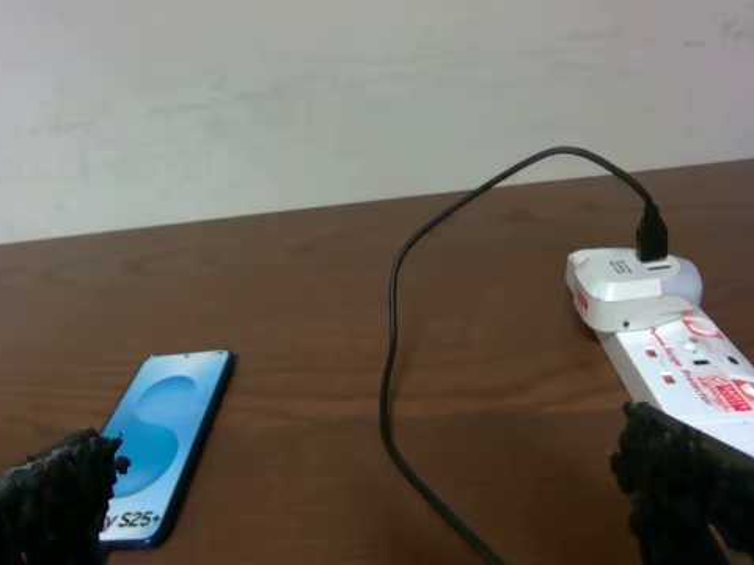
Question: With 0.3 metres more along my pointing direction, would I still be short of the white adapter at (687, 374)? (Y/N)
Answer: N.

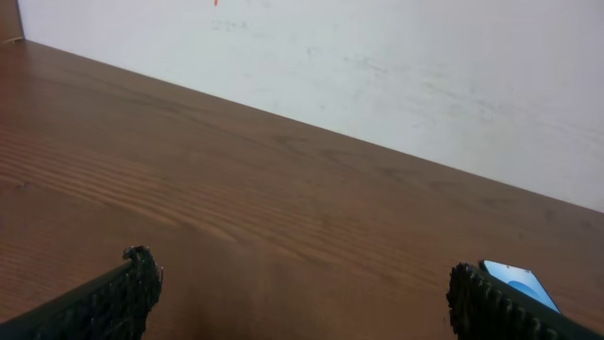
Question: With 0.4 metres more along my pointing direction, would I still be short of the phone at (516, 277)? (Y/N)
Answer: N.

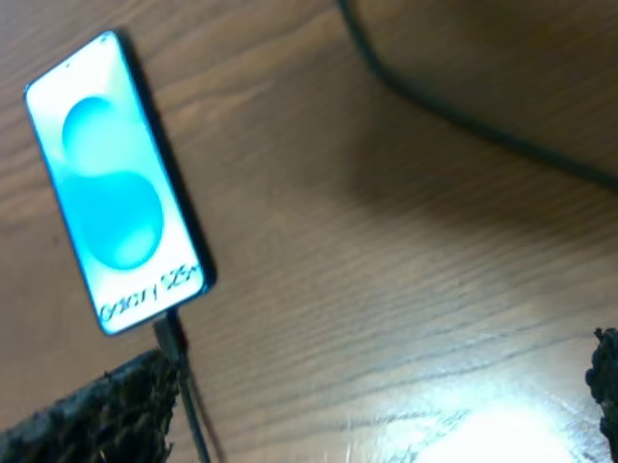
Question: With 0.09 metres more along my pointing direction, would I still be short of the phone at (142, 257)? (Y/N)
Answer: Y.

